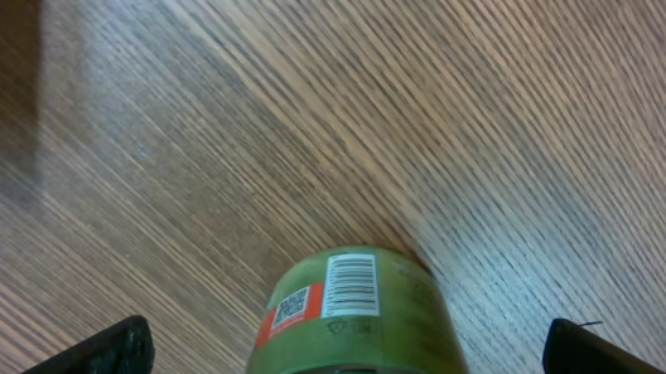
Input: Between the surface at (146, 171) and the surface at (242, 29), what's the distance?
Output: 5.9 cm
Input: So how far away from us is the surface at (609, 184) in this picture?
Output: 13.4 cm
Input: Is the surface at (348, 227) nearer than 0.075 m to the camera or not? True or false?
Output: false
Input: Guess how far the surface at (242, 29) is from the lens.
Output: 12.4 cm
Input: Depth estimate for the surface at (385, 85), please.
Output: 12.7 cm
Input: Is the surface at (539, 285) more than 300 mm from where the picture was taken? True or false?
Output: false
